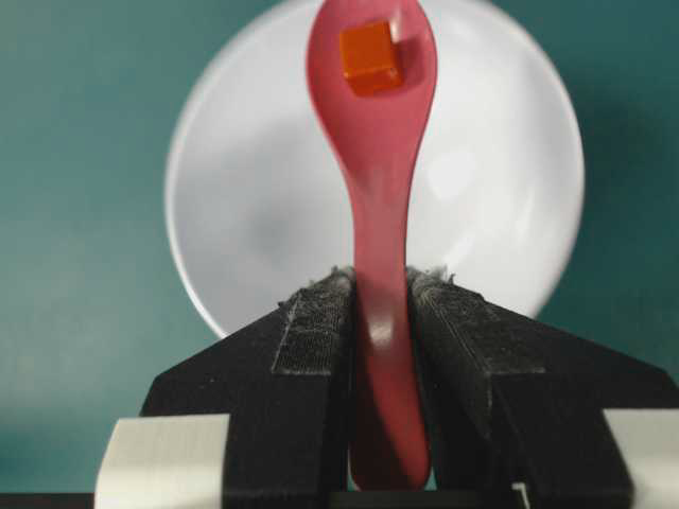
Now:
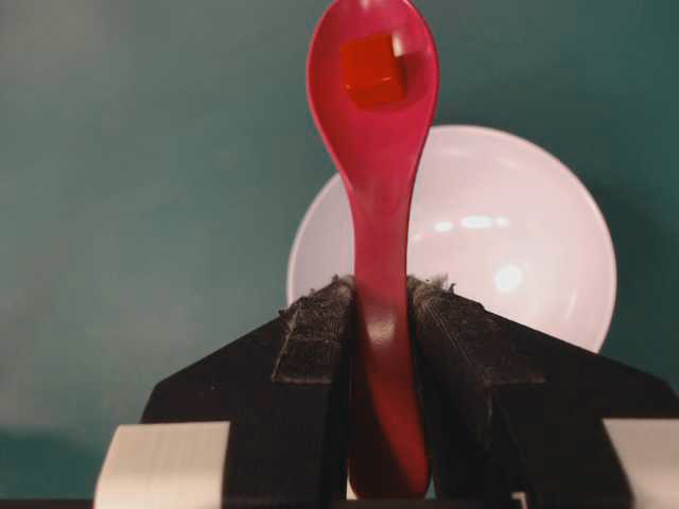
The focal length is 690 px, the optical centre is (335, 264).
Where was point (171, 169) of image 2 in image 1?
[45, 86]
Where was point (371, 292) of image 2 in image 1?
moved
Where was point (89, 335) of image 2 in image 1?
out of view
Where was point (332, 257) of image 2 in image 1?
[229, 170]
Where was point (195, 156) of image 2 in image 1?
[74, 69]
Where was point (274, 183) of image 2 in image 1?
[168, 95]
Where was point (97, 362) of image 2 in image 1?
out of view
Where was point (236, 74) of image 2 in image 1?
out of view
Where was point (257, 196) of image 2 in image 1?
[148, 112]
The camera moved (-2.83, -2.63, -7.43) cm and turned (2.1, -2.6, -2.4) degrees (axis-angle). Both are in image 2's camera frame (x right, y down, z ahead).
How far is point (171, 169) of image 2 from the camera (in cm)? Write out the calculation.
In image 1: (45, 86)
Lens distortion: small
With the camera's turn undone = (45, 86) rotated by (-2.1, 2.6, 2.4) degrees = (90, 105)
Parallax in x = 90 - 171 = -81 px
Pixels from centre = 90 - 335 = -245 px
Depth = (focal length × move right - pixels from centre × move ahead) / parallax = (690 × (-2.83) - (-245) × (-7.43)) / (-81) = (-1952.7 - 1820.35) / (-81) = -3773.05 / (-81) = 46.6 cm
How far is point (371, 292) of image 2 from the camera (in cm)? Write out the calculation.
In image 1: it moved, so can't triangulate
Depth by eye ≈ 14.8 cm
